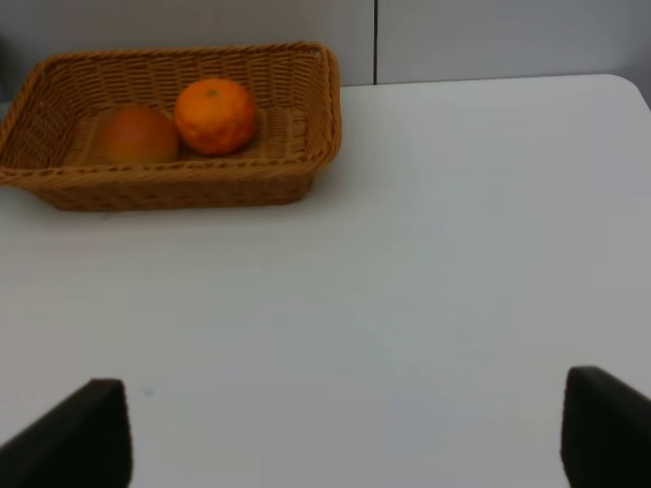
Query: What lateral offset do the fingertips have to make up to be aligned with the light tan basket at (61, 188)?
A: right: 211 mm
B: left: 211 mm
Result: B
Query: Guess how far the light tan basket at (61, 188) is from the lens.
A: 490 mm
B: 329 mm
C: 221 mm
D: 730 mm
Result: A
